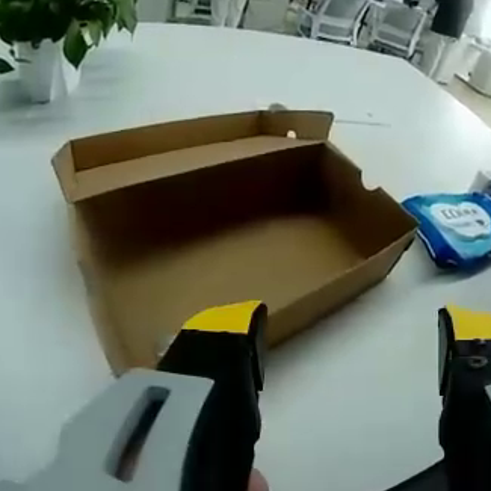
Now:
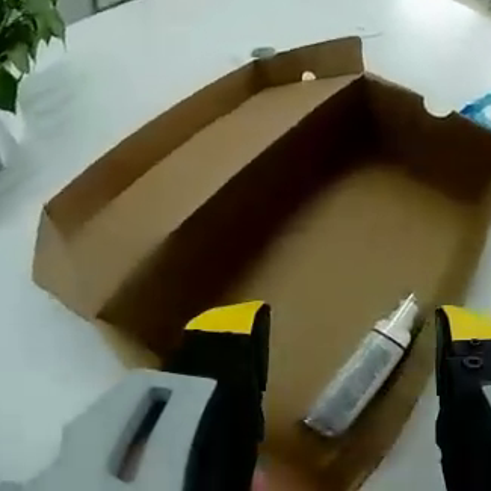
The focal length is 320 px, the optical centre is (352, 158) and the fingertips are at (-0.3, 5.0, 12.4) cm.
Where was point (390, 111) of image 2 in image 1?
[335, 176]
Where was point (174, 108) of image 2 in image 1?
[190, 120]
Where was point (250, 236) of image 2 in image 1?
[197, 223]
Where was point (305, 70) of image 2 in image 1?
[291, 129]
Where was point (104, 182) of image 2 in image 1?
[116, 146]
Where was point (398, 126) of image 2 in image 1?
[337, 190]
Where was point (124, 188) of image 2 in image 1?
[127, 159]
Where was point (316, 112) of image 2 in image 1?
[275, 155]
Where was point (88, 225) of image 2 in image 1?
[92, 169]
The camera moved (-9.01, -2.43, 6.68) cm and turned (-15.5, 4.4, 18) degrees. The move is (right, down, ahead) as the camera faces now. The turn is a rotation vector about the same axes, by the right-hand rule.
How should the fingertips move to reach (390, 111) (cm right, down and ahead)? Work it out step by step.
Match in image 1: (335, 176)
Lens distortion: small
Corrected for the turn = (335, 176) rotated by (15.5, -4.4, -18) degrees = (303, 98)
Disparity in x = 303 - 390 = -87 px
Pixels from centre = 303 - 352 = -49 px
Depth = (focal length * move right - pixels from centre * move ahead) / disparity = (320 * (-9.01) - (-49) * 6.68) / (-87) = (-2883.2 - (-327.32)) / (-87) = -2555.88 / (-87) = 29.4 cm
Right of the camera = (x - centre x) * depth / focal length = (390 - 352) * 29.4 / 320 = 3.5 cm
Down from the camera = (y - centre y) * depth / focal length = (111 - 158) * 29.4 / 320 = -4.3 cm
From the fingertips = (right, down, depth) - fingertips = (3.5, -4.3, 29.4) - (-0.3, 5.0, 12.4) = (3.8, -9.3, 17.0) cm
Between the fingers? no
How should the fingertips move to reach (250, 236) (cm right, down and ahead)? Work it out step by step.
Match in image 1: (197, 223)
Lens distortion: too large to triangulate
Depth: about 24.2 cm
Right of the camera: about -8.2 cm
Down from the camera: about 6.2 cm
From the fingertips = (right, down, depth) - fingertips = (-8.2, 6.2, 24.2) - (-0.3, 5.0, 12.4) = (-7.9, 1.2, 11.8) cm
Between the fingers? no
